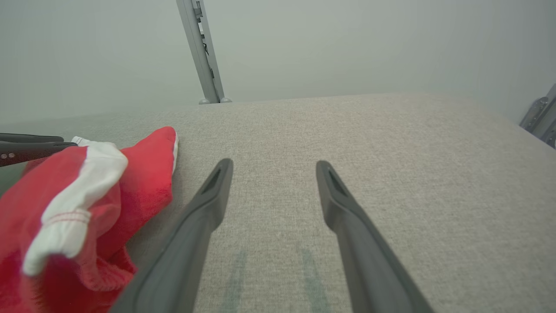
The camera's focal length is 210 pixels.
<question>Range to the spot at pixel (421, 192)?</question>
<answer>18.3 centimetres</answer>
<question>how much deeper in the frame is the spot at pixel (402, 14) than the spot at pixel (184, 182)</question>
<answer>28.9 centimetres</answer>
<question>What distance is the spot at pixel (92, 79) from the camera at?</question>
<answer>63.1 centimetres</answer>
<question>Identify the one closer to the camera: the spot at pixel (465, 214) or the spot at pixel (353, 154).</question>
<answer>The spot at pixel (465, 214)</answer>
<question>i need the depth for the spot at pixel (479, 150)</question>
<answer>22.0 centimetres</answer>
